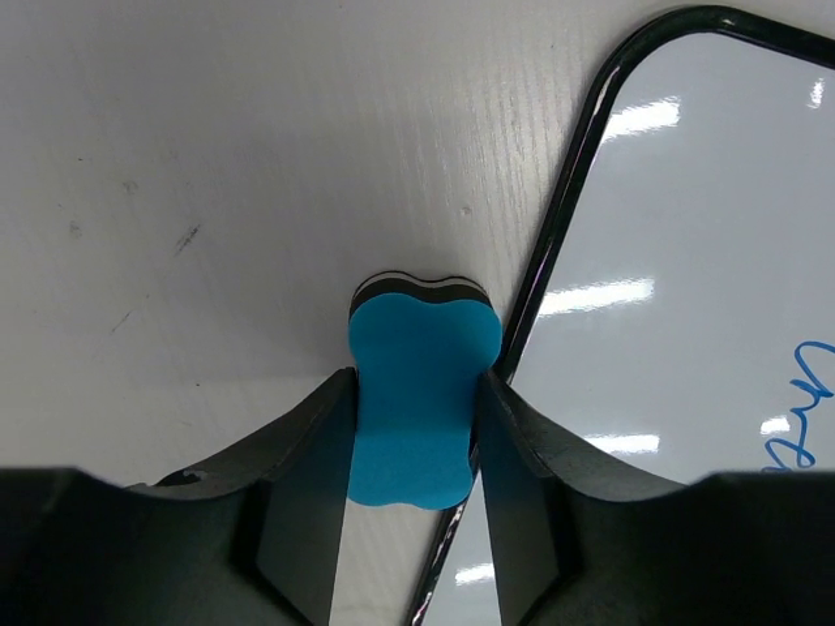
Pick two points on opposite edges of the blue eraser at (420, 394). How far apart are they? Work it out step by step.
Actual span ≈ 6.7 cm
Edges: (413, 504), (428, 281)
Apparent span = √((428 − 413)² + (504 − 281)²) = 224 px
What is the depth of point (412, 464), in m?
0.148
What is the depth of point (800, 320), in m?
0.156
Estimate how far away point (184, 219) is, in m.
0.139
